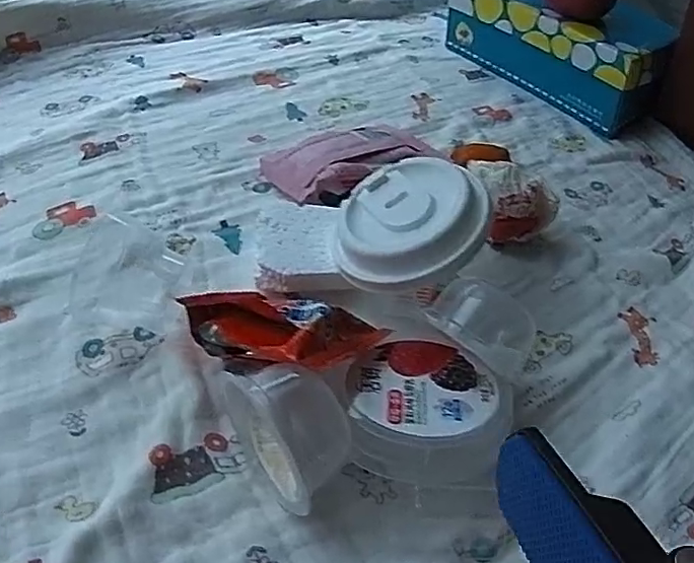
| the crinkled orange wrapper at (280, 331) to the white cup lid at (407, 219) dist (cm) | 9.6 |
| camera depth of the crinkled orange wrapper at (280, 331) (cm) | 27.7 |
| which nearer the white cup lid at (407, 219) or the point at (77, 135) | white cup lid at (407, 219) |
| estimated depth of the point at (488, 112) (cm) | 55.0 |
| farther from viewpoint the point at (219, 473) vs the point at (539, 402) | point at (539, 402) |
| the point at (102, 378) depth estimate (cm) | 30.4 |
